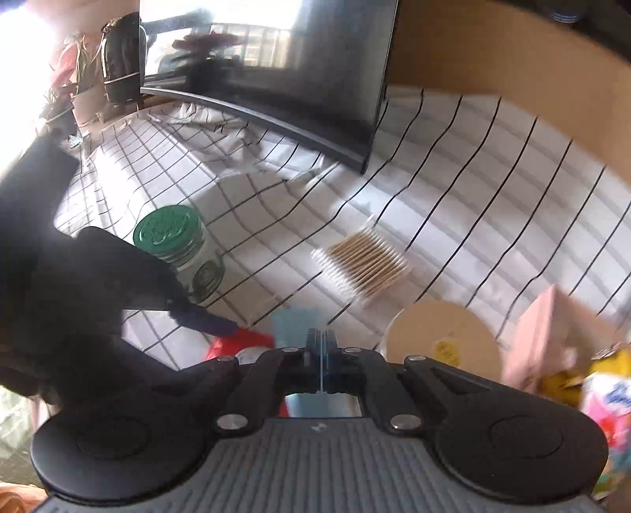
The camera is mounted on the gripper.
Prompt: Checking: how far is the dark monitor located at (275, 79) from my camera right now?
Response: about 29.9 cm

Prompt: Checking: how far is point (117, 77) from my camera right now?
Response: about 54.8 cm

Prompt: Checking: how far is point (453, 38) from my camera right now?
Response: about 23.8 cm

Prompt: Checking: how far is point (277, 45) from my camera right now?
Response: about 26.8 cm

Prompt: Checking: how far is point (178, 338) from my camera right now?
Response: about 24.9 cm

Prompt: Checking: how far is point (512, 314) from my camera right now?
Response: about 28.4 cm

